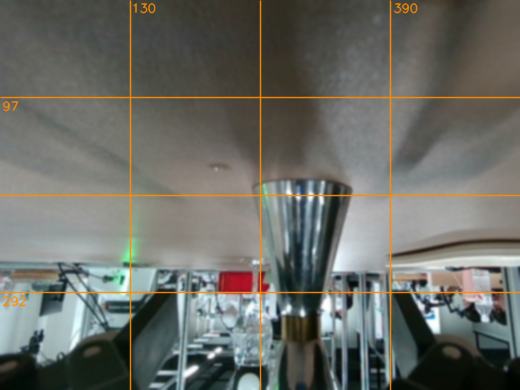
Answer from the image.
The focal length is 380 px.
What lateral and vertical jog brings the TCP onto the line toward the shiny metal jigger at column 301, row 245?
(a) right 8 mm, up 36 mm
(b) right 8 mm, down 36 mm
(a)
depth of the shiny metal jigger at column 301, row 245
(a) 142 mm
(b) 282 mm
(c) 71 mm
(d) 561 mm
(a)
